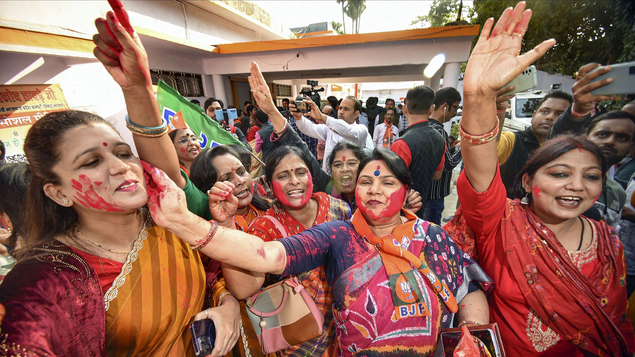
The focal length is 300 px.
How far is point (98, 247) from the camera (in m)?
0.478
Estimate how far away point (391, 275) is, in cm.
53.3
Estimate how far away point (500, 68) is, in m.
0.463
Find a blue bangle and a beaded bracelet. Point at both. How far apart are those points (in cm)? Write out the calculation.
Blue bangle: at (146, 127), depth ≈ 49.8 cm
Beaded bracelet: at (146, 129), depth ≈ 49.7 cm
Difference across the image ≈ 0.5 cm
Depth difference = 49.8 − 49.7 = 0.1 cm
Straight-line distance = √(difference across the image² + depth difference²) = √(0.5² + 0.1²) = 0.5 cm
